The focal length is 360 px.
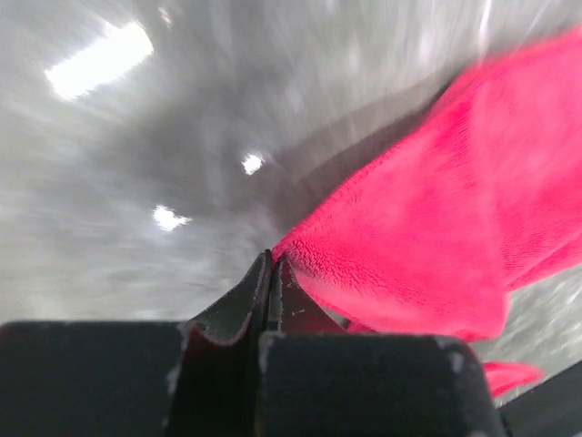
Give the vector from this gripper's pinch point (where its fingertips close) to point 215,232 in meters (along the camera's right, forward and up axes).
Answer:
(-0.032, 0.030, 0.012)

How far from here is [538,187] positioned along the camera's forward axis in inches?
7.84

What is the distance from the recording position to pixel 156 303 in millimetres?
189

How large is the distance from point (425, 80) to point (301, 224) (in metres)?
0.093

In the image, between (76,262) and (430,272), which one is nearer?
(76,262)

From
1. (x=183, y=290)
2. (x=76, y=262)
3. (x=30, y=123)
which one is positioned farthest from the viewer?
(x=183, y=290)

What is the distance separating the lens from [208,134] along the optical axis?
0.159m

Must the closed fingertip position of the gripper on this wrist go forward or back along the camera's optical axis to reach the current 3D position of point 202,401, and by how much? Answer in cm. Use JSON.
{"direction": "back", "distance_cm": 10.6}

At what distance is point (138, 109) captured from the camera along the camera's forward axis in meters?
0.147

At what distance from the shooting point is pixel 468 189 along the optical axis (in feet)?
0.631

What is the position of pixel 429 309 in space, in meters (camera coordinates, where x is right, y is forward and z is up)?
(0.084, 0.212, -0.053)

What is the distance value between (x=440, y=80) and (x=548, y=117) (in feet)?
0.215

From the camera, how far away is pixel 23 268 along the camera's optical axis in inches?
6.42

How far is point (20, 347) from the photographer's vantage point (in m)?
0.032

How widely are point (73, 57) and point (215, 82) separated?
0.177 ft

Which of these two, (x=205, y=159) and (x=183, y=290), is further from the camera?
(x=183, y=290)

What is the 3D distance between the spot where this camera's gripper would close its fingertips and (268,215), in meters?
0.040

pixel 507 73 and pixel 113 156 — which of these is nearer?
pixel 113 156

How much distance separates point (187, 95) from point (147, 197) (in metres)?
0.050

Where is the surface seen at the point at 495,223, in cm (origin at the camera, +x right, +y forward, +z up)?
(11.8, 20.3, -0.2)

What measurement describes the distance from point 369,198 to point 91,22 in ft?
0.466

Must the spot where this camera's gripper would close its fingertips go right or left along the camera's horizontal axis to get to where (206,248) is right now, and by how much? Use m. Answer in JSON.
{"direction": "left", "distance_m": 0.036}

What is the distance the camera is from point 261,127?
16.3 centimetres

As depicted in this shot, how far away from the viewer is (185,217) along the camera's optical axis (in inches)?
6.78

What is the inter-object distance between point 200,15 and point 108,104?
5.1 centimetres

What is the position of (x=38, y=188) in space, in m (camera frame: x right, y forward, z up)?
(-0.107, 0.151, 0.014)

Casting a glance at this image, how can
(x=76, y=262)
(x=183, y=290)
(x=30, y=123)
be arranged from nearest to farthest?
(x=30, y=123), (x=76, y=262), (x=183, y=290)
